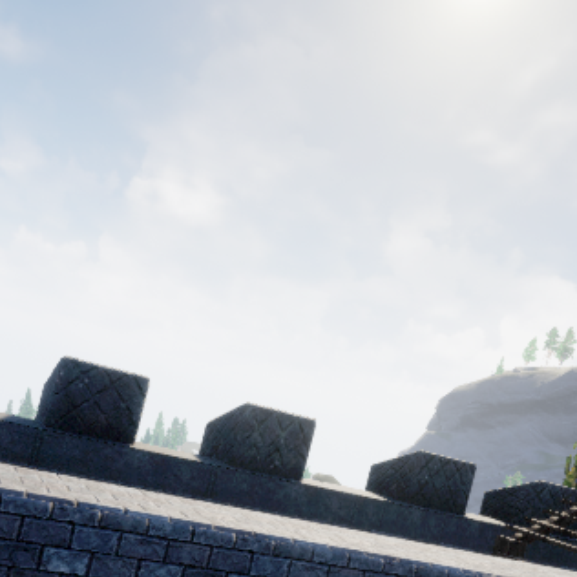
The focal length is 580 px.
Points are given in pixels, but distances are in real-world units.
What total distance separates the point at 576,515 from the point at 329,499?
3810 mm

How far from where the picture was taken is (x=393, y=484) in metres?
11.0

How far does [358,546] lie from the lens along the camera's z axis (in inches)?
203

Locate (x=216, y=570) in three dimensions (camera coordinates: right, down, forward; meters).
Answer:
(-0.55, 2.23, 4.29)

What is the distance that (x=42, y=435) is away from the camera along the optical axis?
7334 millimetres

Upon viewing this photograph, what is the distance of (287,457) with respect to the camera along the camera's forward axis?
31.1 ft

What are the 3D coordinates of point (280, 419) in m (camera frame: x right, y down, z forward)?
(-0.16, 2.17, 9.48)

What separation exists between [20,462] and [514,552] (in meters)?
7.34

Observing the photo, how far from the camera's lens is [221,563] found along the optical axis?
4317mm

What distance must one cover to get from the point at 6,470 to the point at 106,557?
1129 millimetres

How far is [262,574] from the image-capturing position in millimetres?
4479

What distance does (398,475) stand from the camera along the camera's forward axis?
11.0 metres

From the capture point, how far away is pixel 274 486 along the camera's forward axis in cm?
899

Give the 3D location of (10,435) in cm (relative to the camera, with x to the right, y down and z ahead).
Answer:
(-373, 196, 712)

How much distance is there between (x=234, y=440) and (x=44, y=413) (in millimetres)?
3029

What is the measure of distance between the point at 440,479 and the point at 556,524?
1946 millimetres

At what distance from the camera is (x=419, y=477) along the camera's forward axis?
10.7 metres
